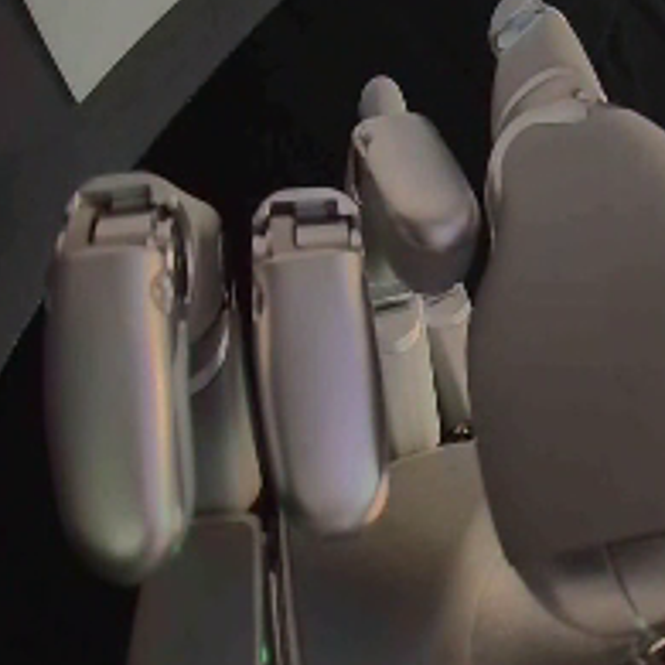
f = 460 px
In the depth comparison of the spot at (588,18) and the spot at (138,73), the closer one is the spot at (138,73).
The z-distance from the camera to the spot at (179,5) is 25cm.
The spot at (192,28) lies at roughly 28cm from the camera.
